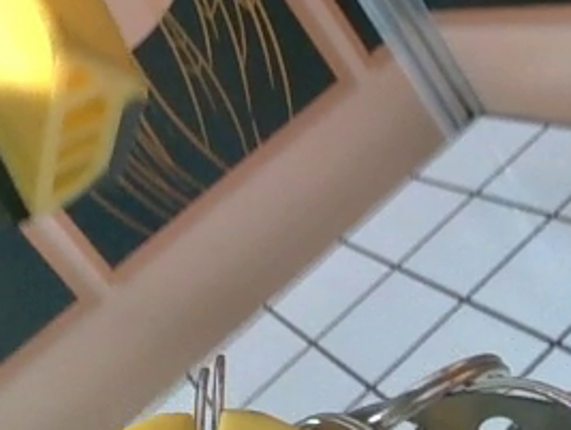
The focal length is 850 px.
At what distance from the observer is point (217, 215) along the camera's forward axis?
2.849ft

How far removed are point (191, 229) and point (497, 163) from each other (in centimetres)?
30.2

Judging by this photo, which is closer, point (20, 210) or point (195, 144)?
point (20, 210)

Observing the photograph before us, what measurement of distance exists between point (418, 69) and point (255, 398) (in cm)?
39.8

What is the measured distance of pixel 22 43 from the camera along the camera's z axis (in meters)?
0.148

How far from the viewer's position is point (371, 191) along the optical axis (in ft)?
3.067

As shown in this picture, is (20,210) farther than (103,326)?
No

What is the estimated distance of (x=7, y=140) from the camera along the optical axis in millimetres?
174

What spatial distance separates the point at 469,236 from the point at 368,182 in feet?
0.681

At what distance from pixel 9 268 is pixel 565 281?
0.487m

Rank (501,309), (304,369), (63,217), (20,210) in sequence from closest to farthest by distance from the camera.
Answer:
(20,210), (501,309), (304,369), (63,217)

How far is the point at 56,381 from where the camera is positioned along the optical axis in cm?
82.9

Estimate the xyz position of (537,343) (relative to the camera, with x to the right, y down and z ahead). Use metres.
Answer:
(0.169, 0.086, 0.600)

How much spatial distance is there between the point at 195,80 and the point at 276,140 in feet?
0.357

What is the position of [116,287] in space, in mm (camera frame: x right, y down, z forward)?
(-169, 72, 837)

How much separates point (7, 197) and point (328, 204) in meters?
0.734

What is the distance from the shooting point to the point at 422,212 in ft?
2.664

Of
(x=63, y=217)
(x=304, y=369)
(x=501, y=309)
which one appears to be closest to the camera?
(x=501, y=309)

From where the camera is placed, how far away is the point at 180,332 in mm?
876

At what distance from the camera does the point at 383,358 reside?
678mm

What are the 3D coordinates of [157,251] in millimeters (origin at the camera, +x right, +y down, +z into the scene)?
(-130, 36, 849)

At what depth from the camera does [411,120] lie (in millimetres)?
938
